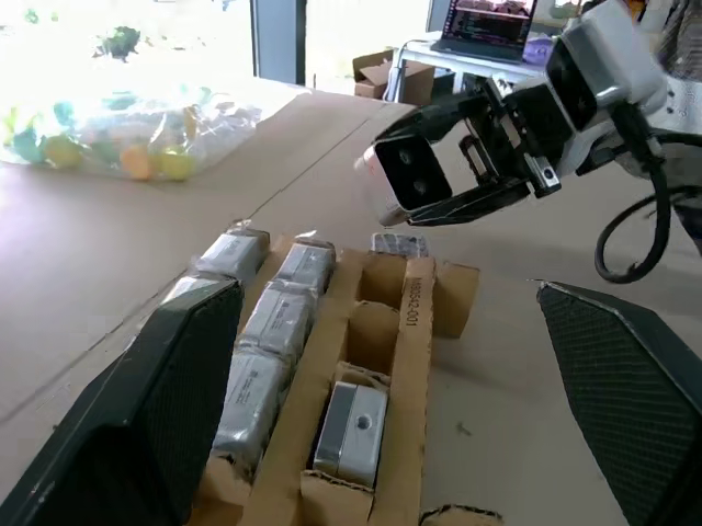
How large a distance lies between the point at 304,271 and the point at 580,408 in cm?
17.1

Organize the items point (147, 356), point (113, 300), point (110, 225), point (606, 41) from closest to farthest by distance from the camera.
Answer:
point (147, 356), point (606, 41), point (113, 300), point (110, 225)

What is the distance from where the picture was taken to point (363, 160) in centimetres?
25.2

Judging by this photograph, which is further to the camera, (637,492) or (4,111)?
(4,111)

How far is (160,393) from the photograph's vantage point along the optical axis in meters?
0.062

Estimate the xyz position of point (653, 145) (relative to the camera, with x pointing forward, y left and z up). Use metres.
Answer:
(0.212, -0.151, 0.061)

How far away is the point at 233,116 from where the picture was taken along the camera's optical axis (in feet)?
1.587

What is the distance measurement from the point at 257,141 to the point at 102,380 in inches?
19.11

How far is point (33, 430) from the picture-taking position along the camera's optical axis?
0.197 m

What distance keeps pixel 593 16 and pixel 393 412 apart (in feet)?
0.673

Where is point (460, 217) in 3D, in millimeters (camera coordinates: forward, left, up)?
(259, -66, 30)

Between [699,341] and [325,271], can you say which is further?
[699,341]

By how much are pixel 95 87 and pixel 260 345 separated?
1.402 ft

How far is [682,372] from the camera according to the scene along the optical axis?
0.204ft

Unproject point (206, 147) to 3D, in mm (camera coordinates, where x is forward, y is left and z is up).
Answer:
(420, 140, 117)

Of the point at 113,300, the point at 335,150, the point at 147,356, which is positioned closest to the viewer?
the point at 147,356

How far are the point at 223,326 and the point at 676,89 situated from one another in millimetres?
313

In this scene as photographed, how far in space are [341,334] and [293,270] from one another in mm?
48

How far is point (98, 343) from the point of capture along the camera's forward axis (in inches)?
9.56

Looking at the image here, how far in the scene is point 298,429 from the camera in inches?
6.87

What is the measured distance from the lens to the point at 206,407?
0.257ft

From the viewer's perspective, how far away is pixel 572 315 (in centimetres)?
8.7

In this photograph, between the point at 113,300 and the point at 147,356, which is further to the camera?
the point at 113,300
